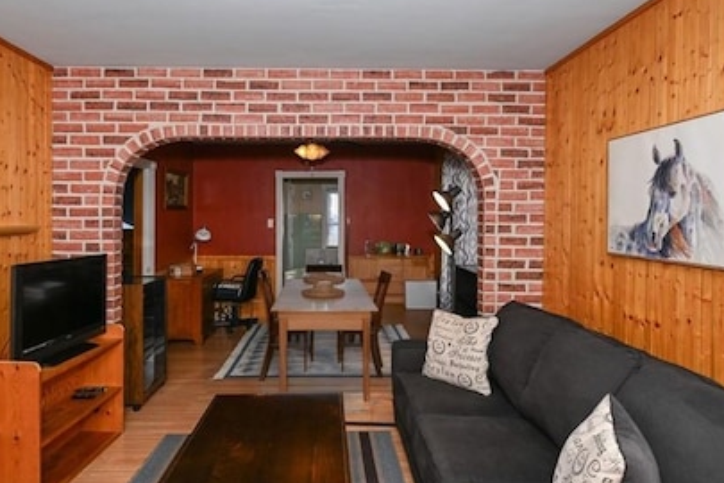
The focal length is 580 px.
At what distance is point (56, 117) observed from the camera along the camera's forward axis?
12.2ft

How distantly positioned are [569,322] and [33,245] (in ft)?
10.4

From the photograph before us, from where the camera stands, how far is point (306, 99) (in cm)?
381

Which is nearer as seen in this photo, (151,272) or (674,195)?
(674,195)

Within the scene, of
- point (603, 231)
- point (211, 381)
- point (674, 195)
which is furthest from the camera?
point (211, 381)

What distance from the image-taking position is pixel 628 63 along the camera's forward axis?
2.95m

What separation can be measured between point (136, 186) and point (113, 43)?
319 centimetres

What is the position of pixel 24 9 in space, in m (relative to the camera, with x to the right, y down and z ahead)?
(-1.61, -1.11, 2.67)

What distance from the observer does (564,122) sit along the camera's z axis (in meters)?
3.71

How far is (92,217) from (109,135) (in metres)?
0.55

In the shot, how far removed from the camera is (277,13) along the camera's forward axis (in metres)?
2.73

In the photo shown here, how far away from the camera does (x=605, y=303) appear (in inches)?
128

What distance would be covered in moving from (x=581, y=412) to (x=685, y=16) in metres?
1.69

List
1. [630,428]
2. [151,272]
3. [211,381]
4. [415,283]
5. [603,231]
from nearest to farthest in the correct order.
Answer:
[630,428] < [603,231] < [211,381] < [151,272] < [415,283]

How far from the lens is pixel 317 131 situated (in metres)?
3.83

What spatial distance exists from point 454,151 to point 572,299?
122cm

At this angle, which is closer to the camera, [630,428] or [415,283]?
[630,428]

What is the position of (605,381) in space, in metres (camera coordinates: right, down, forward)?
(0.89, 0.51, 2.21)

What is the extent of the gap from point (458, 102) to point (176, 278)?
368cm

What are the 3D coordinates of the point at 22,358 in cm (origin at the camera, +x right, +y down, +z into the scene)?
(-167, 57, 282)

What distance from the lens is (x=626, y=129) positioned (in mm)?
2980

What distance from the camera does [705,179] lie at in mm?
2339

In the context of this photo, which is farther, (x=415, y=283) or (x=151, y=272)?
(x=415, y=283)
